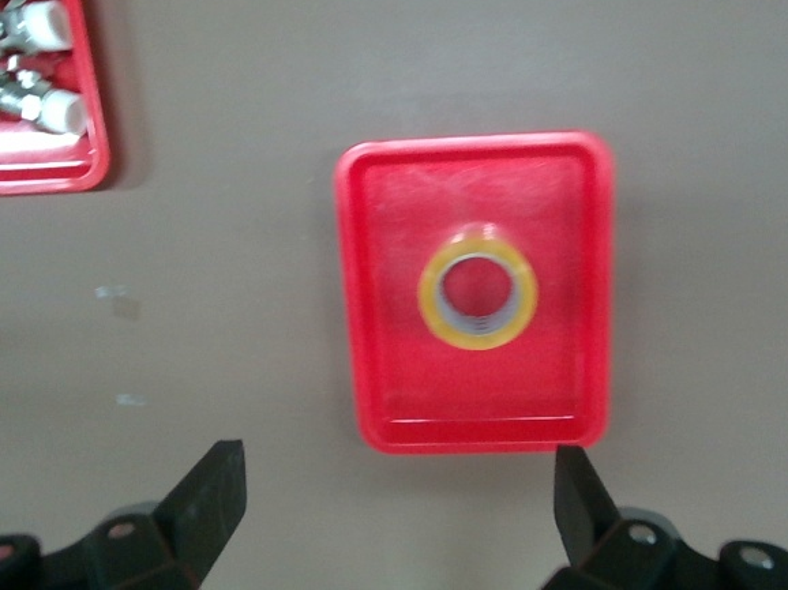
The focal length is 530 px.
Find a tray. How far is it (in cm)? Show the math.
Position in the image: (397, 209)
Edges: (472, 136), (488, 452)
Size in pixels = √((488 − 472)² + (452 − 136)²) = 316 px
Physical size ≈ 33.0 cm
Distance from the camera = focal length × physical size / size in pixels = 530 × 33.0 / 316 = 55.3 cm
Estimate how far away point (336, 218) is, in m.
0.55
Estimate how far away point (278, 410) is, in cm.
60.2
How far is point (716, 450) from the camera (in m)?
0.58
